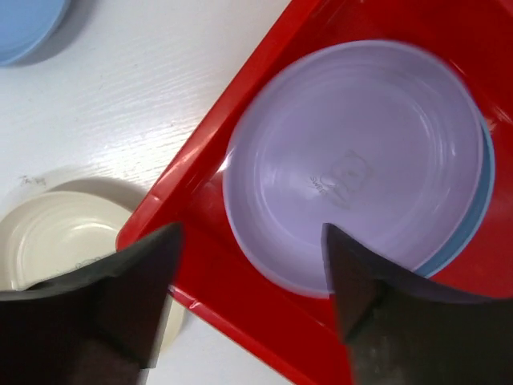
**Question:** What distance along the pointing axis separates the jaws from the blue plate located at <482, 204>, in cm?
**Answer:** About 6.8 cm, forward only.

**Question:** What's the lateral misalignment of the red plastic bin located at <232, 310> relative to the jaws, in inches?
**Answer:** It's 0.7 in to the left.

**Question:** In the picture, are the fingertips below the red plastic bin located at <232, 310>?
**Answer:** No.

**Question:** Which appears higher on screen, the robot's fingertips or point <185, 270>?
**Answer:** The robot's fingertips are higher in the picture.

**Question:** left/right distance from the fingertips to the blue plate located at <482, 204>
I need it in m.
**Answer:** For the blue plate located at <482, 204>: 0.176 m to the right.

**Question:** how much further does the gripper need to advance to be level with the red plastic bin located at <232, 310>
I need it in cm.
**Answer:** I'd say 0.6 cm.

